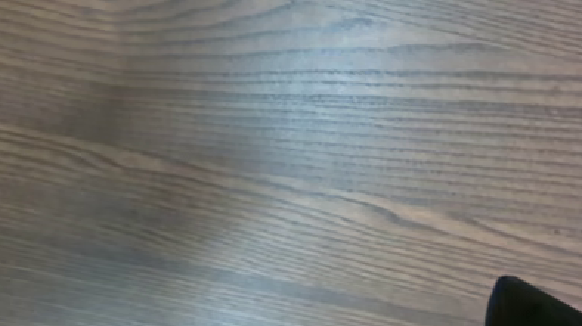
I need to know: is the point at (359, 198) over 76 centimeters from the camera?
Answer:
no
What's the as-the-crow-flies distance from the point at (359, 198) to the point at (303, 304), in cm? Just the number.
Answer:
8.6
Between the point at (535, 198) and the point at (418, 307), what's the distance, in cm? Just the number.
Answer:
11.3
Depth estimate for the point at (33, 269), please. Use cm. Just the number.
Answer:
32.0
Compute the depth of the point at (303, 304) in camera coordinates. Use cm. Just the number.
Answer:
35.3
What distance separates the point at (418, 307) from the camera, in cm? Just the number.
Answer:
36.6
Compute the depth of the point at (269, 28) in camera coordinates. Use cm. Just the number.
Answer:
32.1
